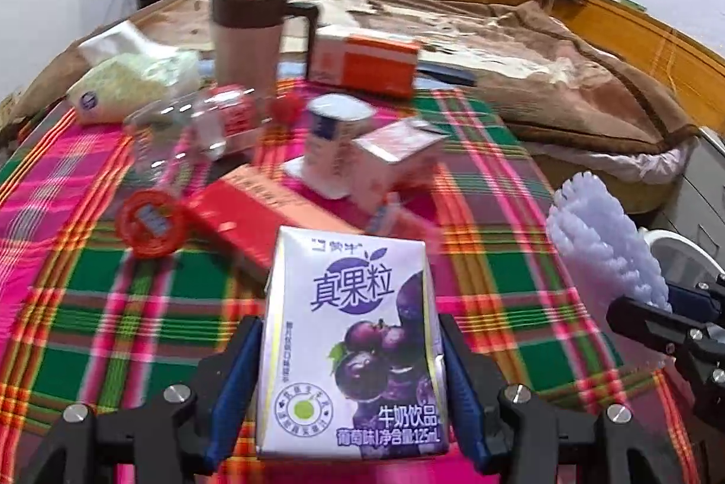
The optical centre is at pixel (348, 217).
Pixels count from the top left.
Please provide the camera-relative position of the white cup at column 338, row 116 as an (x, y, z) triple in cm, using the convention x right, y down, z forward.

(-0.5, -7.8, 24.3)

